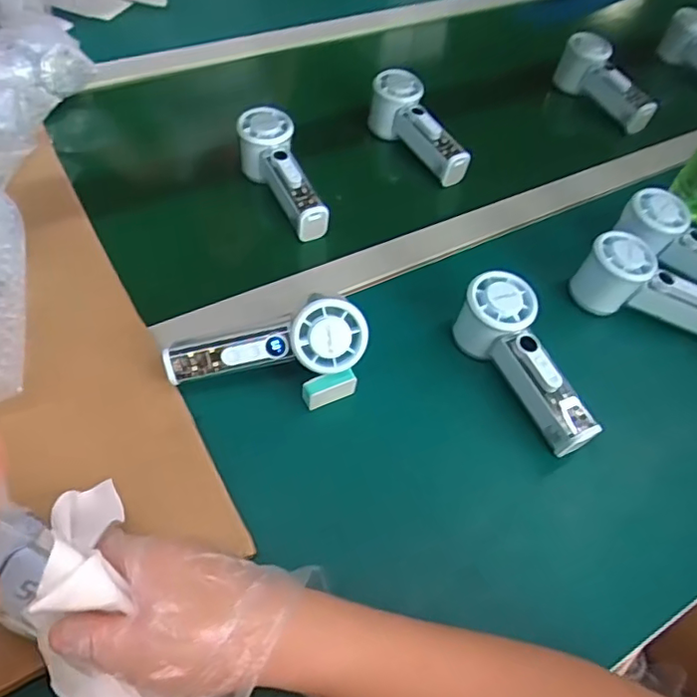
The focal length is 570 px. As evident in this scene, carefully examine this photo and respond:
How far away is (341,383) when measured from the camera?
1.460ft

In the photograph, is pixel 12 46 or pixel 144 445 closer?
pixel 144 445

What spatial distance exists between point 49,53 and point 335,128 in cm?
33.5

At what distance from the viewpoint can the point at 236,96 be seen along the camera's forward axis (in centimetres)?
130.9

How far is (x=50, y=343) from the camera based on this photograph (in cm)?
45.6

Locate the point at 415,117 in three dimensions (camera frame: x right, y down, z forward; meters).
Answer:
(0.075, -0.257, 0.640)

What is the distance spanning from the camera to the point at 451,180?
632 millimetres

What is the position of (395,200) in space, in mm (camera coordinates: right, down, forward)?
(58, -181, 703)

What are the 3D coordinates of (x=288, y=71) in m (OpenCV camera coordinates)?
(-0.134, -0.619, 1.284)

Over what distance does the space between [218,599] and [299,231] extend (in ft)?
1.196

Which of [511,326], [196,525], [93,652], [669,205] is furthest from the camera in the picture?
[669,205]

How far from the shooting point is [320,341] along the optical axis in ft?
1.398

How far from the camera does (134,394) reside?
441 mm

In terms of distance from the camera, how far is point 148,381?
1.473 ft

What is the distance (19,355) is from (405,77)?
505 millimetres

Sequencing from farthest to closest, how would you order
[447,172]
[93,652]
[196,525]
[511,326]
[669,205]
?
[447,172] > [669,205] > [511,326] > [196,525] > [93,652]

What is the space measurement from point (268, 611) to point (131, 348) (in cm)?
26.9

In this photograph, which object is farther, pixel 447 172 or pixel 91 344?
pixel 447 172

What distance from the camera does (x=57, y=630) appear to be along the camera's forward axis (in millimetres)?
289

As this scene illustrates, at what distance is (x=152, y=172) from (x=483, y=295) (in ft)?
3.998

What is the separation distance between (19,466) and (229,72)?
1143mm

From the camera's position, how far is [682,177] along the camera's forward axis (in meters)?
0.627

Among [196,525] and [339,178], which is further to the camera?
[339,178]
